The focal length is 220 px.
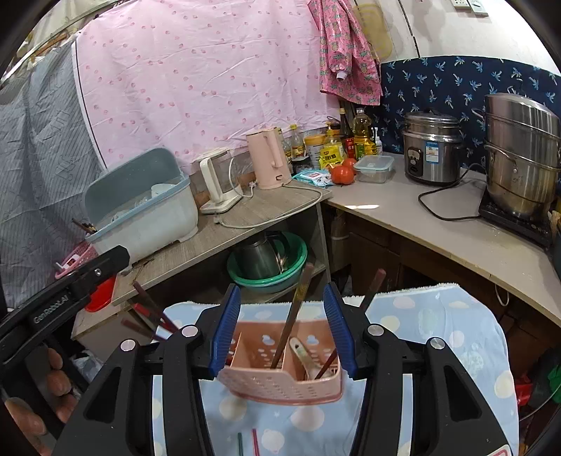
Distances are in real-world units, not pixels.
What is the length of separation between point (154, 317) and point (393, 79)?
1.233m

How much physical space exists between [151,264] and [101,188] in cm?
34.9

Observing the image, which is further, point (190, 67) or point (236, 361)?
point (190, 67)

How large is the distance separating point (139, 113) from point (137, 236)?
0.491 meters

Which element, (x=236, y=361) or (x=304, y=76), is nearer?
(x=236, y=361)

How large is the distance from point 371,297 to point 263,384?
16.5 cm

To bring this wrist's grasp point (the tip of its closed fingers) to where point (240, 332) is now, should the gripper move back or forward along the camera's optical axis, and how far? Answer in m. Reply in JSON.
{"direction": "forward", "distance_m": 0.137}

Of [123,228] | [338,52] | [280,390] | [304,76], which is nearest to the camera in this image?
[280,390]

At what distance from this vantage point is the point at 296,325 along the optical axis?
0.237 m

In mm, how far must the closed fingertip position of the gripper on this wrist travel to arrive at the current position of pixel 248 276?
794

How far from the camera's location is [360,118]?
2.728 ft

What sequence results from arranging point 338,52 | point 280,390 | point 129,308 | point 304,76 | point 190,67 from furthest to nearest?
point 304,76 → point 338,52 → point 190,67 → point 129,308 → point 280,390

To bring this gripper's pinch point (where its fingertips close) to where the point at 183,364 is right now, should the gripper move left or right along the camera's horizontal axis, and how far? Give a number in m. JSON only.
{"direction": "left", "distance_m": 0.034}

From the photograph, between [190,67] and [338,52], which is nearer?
[190,67]

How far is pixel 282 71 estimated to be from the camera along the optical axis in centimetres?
84.1

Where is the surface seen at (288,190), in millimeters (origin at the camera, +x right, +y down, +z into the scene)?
(24, -177, 833)

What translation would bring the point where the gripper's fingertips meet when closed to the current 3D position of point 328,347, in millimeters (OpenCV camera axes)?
(59, 108, 123)

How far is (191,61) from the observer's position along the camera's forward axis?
615 millimetres

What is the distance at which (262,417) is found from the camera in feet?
0.809

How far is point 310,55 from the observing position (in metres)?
0.851

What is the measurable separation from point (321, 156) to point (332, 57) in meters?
0.515

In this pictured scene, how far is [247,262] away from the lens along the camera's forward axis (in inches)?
34.25

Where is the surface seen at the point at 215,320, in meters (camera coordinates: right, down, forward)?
(-0.029, 0.036, 0.086)

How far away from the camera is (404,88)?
0.739m

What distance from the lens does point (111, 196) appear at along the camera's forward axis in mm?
632

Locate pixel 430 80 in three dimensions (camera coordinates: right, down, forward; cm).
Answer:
(64.4, -68.0, 59.4)

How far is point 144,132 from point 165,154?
0.583ft
